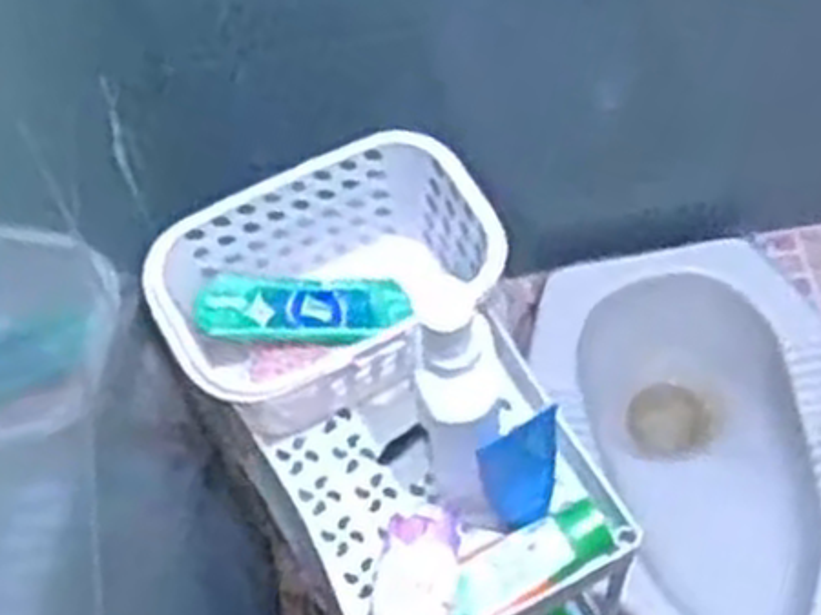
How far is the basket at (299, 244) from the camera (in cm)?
97.7
